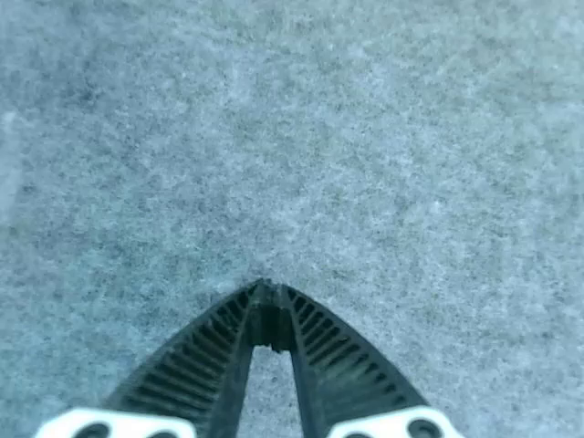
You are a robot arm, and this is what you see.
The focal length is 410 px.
The camera is separated from the spot at (x=502, y=161) by 14.9cm.
The spot at (x=484, y=161) lies at roughly 14.9cm from the camera.
Seen from the camera, the spot at (x=224, y=53) lies at a depth of 15.2cm.
The range from the camera to the spot at (x=307, y=71) is 15.2cm.
The z-distance from the camera to the spot at (x=190, y=245) is 14.3cm.
